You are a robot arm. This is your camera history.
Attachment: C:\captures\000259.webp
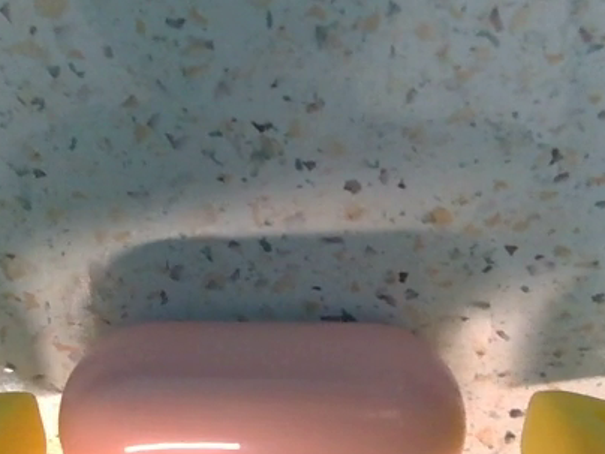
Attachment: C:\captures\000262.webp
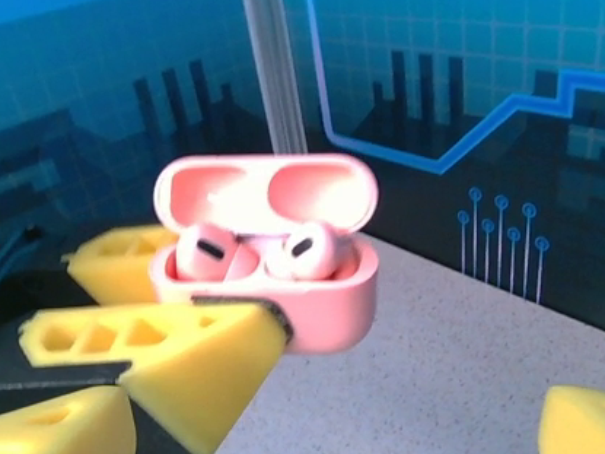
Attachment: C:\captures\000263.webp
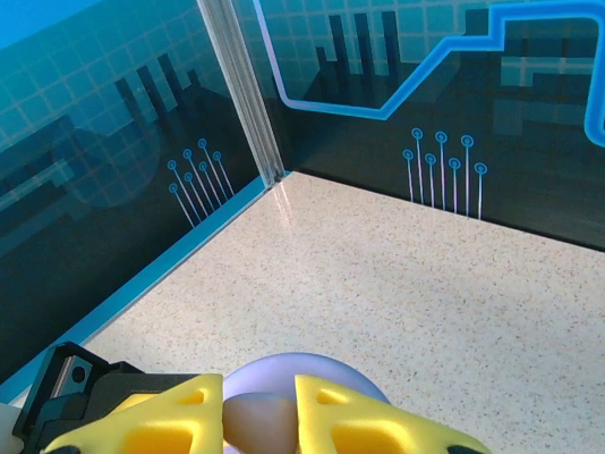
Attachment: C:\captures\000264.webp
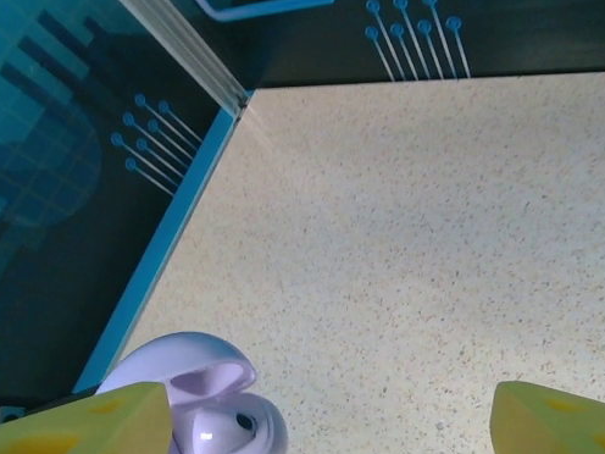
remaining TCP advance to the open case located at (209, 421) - 20 mm
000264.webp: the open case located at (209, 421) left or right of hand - left
